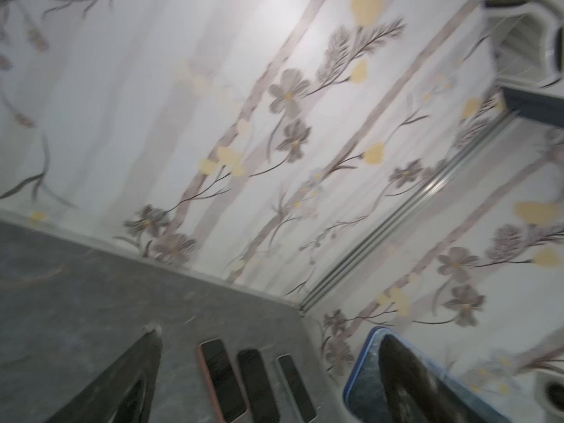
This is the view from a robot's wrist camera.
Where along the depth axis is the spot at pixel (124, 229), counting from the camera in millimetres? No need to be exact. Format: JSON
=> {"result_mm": 551}
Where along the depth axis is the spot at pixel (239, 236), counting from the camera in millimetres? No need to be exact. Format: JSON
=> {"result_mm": 702}
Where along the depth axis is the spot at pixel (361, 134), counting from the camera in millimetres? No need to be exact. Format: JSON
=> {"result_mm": 656}
